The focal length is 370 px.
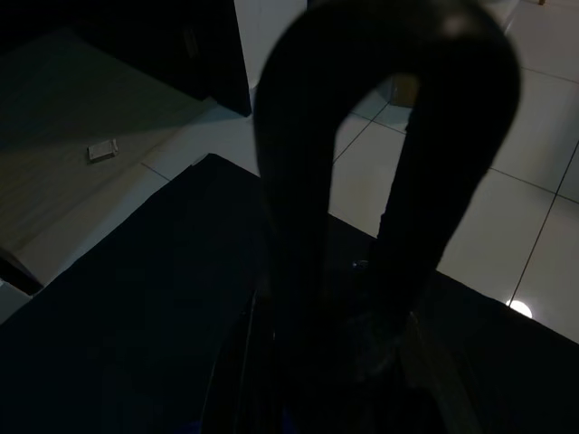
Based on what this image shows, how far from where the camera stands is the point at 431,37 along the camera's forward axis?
3.9 cm

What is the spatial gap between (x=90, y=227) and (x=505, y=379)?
3.298ft

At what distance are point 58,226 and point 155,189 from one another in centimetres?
26.7

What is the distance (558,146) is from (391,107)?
0.48m

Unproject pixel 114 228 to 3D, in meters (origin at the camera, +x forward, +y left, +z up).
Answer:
(0.948, 0.460, -0.036)

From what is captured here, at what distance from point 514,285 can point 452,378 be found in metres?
0.89

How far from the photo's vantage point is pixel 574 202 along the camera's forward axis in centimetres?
92.7

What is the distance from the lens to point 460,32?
0.04 metres

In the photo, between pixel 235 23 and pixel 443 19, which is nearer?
pixel 443 19

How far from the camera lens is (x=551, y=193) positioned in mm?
945

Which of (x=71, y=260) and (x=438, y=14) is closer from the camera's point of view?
(x=438, y=14)

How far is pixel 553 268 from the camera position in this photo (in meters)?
0.83

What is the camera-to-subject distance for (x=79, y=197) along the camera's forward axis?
3.368 feet

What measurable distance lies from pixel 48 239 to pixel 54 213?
85 millimetres

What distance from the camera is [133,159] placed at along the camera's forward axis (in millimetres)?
1106

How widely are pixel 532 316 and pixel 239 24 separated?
1007 millimetres

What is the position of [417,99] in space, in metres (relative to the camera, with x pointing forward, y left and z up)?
(0.050, -0.017, 0.016)

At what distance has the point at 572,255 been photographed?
84.8cm

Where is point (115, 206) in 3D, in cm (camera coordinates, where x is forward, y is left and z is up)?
(99.5, 48.0, 2.2)

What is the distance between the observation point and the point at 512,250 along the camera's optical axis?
0.86m
